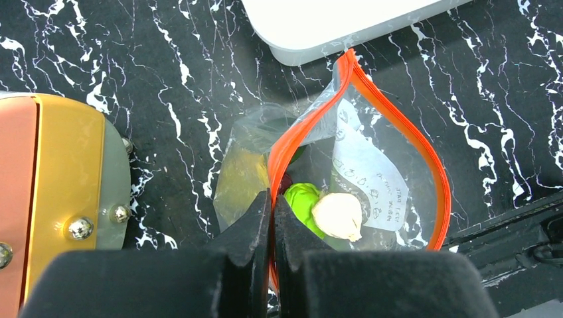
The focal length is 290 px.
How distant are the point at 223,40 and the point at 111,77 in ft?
0.531

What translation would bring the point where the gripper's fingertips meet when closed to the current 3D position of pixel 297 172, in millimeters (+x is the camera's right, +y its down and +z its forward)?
(30, -4, 243)

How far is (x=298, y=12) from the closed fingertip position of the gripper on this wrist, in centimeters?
17.6

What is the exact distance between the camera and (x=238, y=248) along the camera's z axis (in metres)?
0.078

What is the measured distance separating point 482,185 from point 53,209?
495 mm

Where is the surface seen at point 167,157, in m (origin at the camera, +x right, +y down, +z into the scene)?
(-0.148, -0.006, 0.390)

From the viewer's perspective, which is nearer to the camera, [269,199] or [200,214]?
[269,199]

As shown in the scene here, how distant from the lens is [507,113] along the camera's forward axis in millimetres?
393

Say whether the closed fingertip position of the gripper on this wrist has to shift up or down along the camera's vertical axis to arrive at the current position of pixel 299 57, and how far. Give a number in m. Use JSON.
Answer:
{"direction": "up", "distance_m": 0.143}

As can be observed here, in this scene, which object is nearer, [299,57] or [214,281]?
[214,281]

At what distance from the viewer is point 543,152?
39.4cm

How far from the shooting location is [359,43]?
37.5cm

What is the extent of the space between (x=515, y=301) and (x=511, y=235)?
0.303ft

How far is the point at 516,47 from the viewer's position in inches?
15.42

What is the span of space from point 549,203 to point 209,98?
0.492 m

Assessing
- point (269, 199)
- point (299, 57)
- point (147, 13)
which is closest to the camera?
point (269, 199)

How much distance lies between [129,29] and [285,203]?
38.8cm

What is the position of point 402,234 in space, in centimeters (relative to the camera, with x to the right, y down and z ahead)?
(17.3, 10.1, 39.2)

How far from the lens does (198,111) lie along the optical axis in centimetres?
39.0

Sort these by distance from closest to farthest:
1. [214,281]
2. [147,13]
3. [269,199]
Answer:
1. [214,281]
2. [269,199]
3. [147,13]

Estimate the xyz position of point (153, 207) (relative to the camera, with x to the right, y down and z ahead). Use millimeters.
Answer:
(-168, 63, 391)

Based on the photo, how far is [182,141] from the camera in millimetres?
390

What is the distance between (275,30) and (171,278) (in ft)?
0.813

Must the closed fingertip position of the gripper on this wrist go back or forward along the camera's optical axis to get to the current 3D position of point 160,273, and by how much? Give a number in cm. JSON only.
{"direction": "back", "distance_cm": 11.7}

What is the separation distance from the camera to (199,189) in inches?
15.41

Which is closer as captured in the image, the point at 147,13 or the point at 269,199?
the point at 269,199

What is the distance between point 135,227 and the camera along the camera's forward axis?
0.391m
